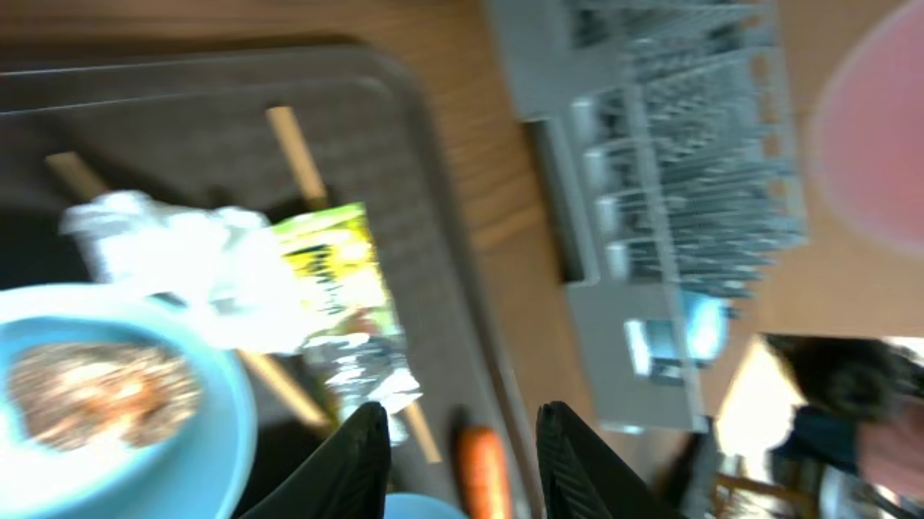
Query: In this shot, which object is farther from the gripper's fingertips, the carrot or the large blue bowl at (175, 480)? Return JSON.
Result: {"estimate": "carrot"}
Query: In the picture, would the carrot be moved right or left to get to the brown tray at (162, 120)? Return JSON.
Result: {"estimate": "left"}
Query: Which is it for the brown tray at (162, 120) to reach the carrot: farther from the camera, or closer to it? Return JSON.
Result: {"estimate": "farther"}
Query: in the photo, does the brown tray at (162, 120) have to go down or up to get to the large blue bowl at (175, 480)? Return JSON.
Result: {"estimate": "down"}
